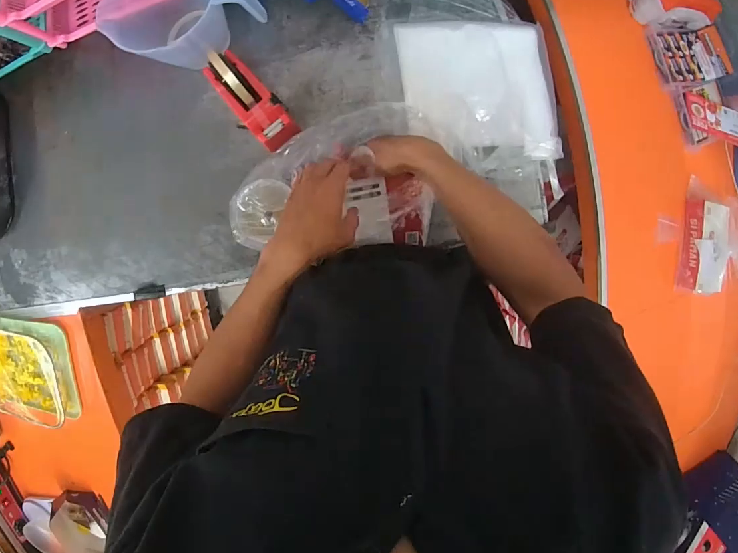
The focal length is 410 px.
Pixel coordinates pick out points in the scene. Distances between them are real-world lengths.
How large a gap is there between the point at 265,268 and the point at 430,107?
0.366m

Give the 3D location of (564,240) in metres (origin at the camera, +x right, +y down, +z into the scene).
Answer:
(0.522, -0.083, 0.989)

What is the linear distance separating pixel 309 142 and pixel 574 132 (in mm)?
488

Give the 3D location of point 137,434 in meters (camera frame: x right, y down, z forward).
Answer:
(-0.214, 0.160, 0.329)

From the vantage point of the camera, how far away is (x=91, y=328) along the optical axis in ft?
2.166

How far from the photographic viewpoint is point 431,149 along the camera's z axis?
0.467 m

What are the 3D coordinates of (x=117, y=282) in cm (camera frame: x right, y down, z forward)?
(-43.5, 1.8, 61.9)

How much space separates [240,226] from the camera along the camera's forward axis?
1.694 feet

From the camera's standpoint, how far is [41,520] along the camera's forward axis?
69.1 centimetres

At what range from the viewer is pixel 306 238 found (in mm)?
416

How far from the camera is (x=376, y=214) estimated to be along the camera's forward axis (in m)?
0.534

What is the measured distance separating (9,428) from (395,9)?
4.206 ft

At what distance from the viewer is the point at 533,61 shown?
1.838ft

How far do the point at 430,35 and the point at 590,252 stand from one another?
46.8 cm

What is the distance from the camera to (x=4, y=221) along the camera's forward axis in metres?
0.575

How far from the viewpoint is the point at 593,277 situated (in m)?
0.682
